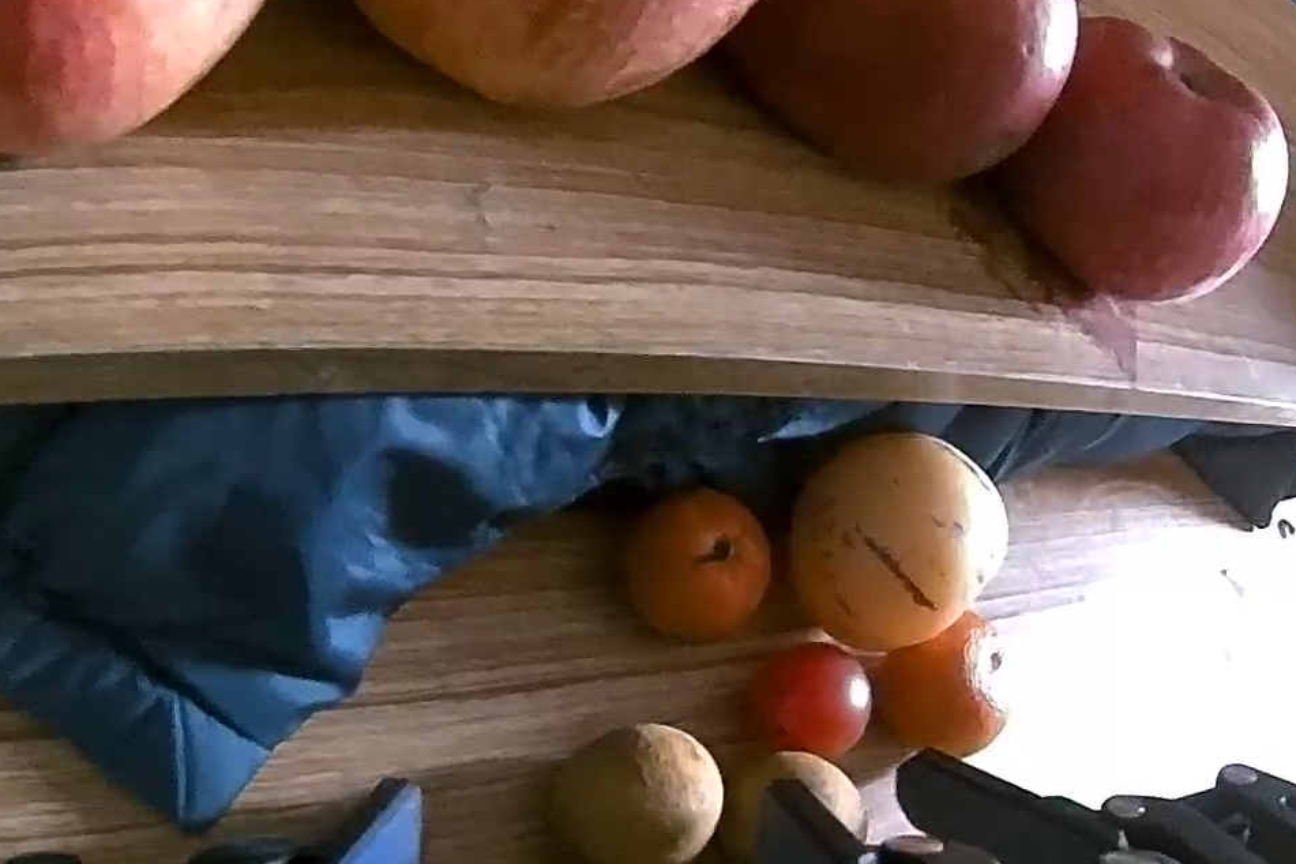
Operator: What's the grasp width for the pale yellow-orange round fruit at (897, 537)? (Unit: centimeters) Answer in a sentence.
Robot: The pale yellow-orange round fruit at (897, 537) is roughly 4.0 centimeters across.
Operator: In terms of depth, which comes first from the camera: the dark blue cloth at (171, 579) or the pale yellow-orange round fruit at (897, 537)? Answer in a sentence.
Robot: Of the dark blue cloth at (171, 579) and the pale yellow-orange round fruit at (897, 537), the lower depth value goes to the dark blue cloth.
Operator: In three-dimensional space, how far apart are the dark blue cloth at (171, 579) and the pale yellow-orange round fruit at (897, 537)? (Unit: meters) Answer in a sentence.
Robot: In the real scene, the dark blue cloth at (171, 579) and the pale yellow-orange round fruit at (897, 537) are separated by 0.128 meters, point to point.
